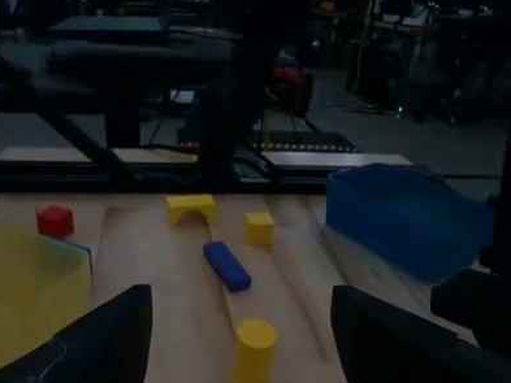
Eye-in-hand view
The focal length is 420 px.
Prompt: Gust hitting the red cube at pixel [55, 217] on its outward-facing side: would it move left or right in the photo?
Response: Right

Prompt: Tap the red cube at pixel [55, 217] on its right side, camera view. Does the red cube at pixel [55, 217] end up closer or farther, relative to the yellow cylinder at pixel [255, 333]?
Response: Farther

Prompt: If a ripple spread out evenly in all directions from the camera, which object would it pass second, the yellow cylinder at pixel [255, 333] or the red cube at pixel [55, 217]?
Response: The red cube

